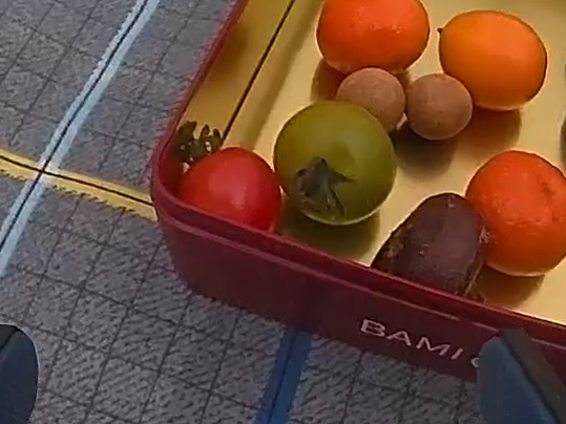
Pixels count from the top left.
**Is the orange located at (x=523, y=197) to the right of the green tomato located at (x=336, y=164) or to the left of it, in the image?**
right

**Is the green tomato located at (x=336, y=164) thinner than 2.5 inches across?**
yes

